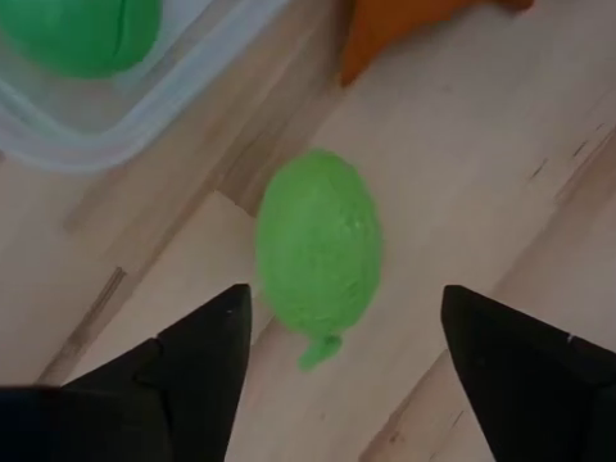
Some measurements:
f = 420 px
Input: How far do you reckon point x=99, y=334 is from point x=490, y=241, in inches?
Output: Around 7.2 inches, point to point.
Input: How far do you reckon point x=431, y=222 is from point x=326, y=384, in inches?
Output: Around 3.6 inches, point to point.
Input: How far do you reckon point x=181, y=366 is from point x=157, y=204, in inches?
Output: Around 4.7 inches, point to point.
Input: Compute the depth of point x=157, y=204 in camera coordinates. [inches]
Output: Maybe 6.8 inches.
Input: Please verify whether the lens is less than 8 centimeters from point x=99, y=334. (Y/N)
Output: N
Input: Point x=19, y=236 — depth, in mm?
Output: 166 millimeters from the camera.
